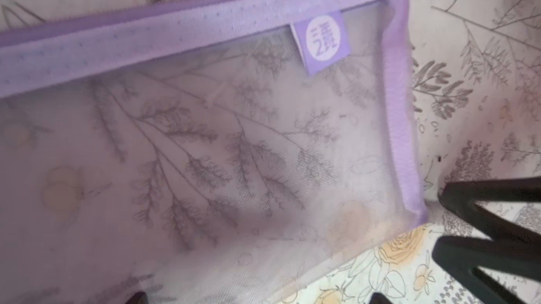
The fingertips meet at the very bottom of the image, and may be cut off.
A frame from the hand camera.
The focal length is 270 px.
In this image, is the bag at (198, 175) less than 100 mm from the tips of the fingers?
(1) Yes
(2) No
(1) Yes
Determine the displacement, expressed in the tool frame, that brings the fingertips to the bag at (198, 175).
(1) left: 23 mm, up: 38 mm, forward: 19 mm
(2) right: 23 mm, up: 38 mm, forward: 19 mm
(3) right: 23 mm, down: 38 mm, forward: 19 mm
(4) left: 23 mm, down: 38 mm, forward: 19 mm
(1) left: 23 mm, up: 38 mm, forward: 19 mm
